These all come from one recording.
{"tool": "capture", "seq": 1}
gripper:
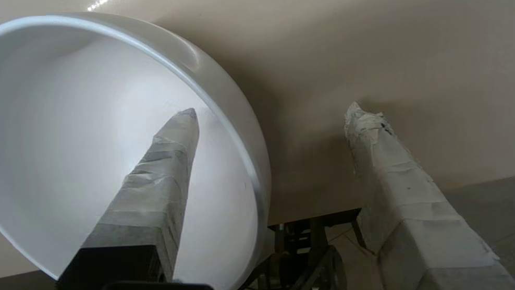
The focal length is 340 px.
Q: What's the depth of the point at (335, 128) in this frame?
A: Approximately 15 centimetres.
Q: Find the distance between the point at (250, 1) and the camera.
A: It's about 13 centimetres away.
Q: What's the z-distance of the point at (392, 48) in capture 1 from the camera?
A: 13 centimetres from the camera.
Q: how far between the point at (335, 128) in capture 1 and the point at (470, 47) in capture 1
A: Close to 6 centimetres.
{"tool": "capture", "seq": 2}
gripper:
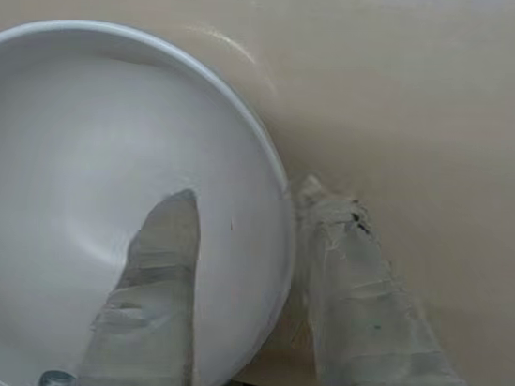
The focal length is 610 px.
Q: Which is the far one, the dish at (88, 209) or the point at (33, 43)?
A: The dish at (88, 209) sits farther back.
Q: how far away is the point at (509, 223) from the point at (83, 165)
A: Approximately 15 centimetres.
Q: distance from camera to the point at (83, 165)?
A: The camera is 20 centimetres from the point at (83, 165).
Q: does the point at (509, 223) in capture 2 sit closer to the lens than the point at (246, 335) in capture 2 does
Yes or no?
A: no
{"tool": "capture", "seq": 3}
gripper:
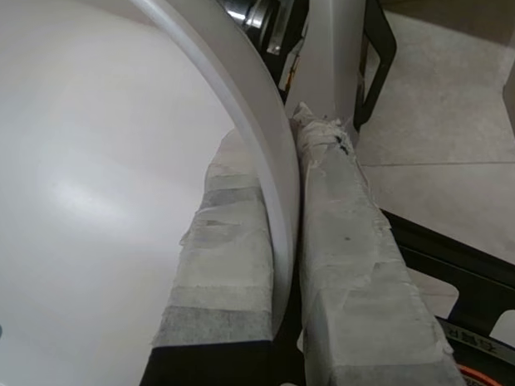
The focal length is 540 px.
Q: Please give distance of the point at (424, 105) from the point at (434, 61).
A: ~9 centimetres
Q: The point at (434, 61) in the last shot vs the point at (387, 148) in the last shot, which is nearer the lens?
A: the point at (434, 61) in the last shot
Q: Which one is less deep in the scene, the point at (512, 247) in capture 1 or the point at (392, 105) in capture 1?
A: The point at (392, 105) in capture 1 is the nearer one.
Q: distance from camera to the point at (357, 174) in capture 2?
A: I'd estimate 22 centimetres.
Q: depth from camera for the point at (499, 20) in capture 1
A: It's roughly 12 centimetres from the lens.
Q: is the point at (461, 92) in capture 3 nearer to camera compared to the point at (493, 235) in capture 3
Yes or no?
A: yes
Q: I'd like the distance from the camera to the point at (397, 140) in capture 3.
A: It's 107 centimetres away.
